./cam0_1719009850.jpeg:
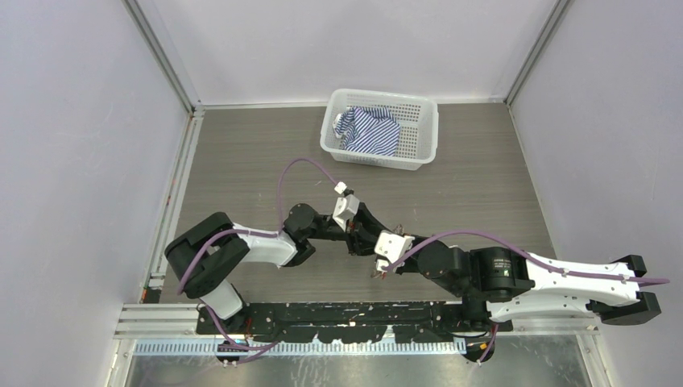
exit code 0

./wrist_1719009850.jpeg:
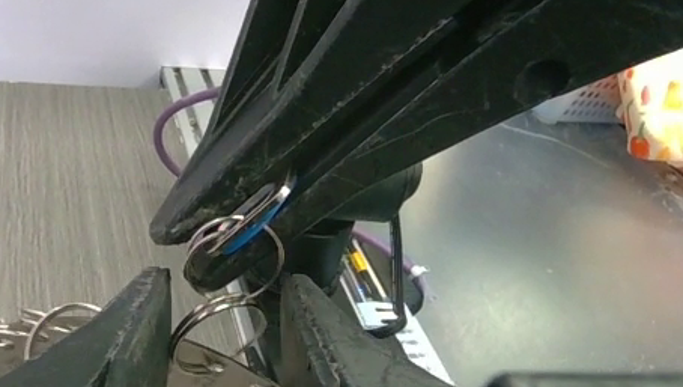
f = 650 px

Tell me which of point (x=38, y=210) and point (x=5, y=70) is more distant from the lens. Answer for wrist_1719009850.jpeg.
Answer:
point (x=5, y=70)
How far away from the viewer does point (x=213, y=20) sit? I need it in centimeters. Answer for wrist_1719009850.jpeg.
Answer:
around 64.7cm
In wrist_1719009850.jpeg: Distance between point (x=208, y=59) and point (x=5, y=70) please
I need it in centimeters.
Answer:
around 20.4cm
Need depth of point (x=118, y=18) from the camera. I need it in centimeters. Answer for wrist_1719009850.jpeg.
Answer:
around 60.6cm
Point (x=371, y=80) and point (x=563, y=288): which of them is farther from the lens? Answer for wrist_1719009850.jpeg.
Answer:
point (x=563, y=288)
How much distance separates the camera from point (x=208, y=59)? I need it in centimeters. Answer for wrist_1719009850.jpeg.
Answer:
around 67.2cm
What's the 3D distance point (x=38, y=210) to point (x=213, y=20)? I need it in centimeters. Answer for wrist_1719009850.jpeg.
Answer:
around 29.0cm
